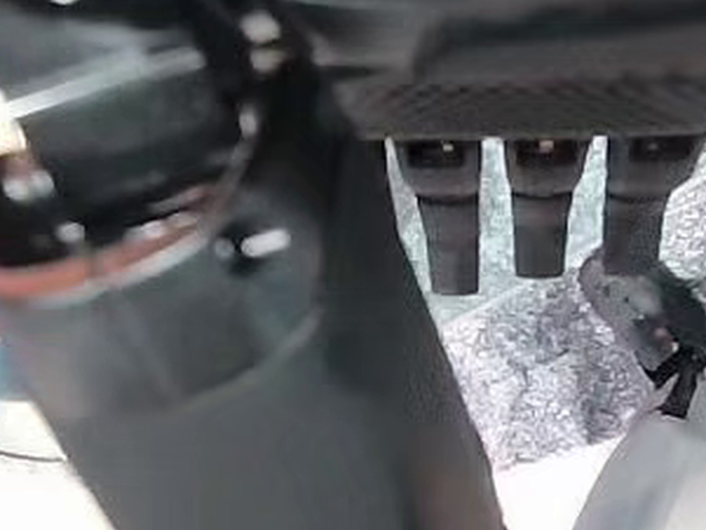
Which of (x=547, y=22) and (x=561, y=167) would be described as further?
(x=561, y=167)

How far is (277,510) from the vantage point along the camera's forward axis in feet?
0.220

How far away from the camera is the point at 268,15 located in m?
0.060

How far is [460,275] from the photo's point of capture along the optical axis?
0.152 meters

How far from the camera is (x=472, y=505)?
0.262ft

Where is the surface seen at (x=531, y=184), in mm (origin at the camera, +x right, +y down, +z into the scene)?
(35, -16, 137)

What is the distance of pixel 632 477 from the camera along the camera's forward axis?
1.121ft

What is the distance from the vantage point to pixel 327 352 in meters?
0.063

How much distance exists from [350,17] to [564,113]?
24 mm

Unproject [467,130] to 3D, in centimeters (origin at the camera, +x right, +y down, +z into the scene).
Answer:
(1.2, -1.4, 7.4)

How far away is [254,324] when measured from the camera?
0.060 m

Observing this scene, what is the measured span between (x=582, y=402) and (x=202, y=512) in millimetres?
663

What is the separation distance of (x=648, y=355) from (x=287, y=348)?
594 mm

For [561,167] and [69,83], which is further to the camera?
[561,167]

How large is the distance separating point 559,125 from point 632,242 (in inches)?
2.90

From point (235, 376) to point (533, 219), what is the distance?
0.098 m

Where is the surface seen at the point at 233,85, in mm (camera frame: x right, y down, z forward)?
(-9, -14, 61)

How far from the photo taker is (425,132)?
7.5cm

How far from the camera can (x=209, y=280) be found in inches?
2.32

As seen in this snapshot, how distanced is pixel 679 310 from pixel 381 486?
1.939 feet

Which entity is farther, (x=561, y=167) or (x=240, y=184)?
(x=561, y=167)
